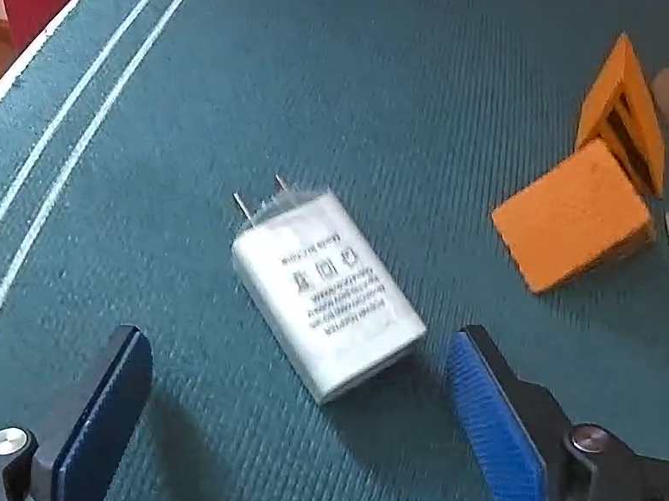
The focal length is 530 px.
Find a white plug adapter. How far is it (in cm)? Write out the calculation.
Pixel: (328, 294)
Edge pixels: (267, 323), (375, 252)
Apparent size = sqrt((375 - 267)**2 + (323 - 252)**2) = 129 px
Physical size ~ 3.0 cm
Distance from the camera = focal length * physical size / apparent size = 530 * 3.0 / 129 = 12.3 cm
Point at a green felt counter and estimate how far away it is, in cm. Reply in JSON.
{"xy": [388, 1], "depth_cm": 22.0}
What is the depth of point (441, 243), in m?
0.15
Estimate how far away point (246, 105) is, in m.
0.18
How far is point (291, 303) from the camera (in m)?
0.12
